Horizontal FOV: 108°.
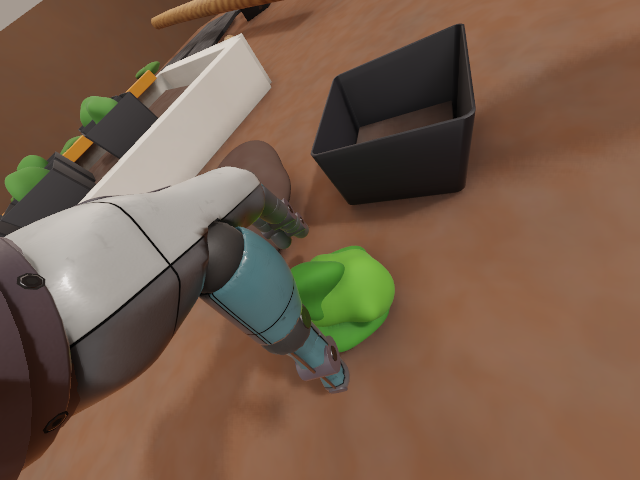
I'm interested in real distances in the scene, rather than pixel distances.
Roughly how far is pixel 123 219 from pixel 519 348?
25.1cm

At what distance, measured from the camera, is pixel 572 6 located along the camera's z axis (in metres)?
0.313

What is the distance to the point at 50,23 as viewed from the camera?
2.223 m

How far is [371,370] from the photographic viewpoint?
0.215 meters

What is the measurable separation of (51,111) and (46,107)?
1.59 inches

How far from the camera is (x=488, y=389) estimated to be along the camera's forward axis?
0.174m

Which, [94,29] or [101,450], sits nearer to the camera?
[101,450]

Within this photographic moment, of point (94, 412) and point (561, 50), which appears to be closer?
point (561, 50)

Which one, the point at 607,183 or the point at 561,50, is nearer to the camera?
the point at 607,183

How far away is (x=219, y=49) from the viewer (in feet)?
2.085

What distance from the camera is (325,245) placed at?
1.017 ft

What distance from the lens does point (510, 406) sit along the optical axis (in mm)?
165

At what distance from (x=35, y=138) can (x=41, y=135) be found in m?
0.056

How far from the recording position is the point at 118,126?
605mm

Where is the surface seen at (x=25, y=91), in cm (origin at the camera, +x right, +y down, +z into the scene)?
(-274.7, -138.5, 217.5)

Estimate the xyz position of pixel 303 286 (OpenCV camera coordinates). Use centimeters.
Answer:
(-1.3, 3.6, 18.1)

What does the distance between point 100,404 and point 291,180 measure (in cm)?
46.7

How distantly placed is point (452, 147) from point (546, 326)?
0.159 m

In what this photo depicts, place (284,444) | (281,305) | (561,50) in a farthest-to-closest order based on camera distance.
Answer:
(561,50) → (284,444) → (281,305)

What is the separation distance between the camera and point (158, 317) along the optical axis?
0.067 metres

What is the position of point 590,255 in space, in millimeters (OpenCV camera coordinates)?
(213, 12, 184)

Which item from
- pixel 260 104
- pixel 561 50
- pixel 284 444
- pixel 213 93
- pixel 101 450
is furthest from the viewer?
pixel 260 104

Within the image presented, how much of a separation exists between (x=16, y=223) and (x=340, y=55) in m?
0.863
